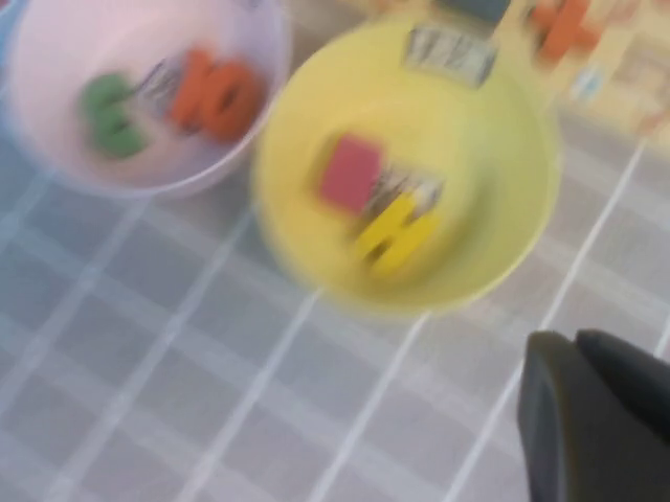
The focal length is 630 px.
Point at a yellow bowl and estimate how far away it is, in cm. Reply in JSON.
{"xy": [485, 140], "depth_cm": 29.5}
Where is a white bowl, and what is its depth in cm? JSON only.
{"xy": [66, 42], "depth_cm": 30.1}
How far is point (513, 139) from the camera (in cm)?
27.8
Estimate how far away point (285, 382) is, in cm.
28.7
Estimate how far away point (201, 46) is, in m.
0.310
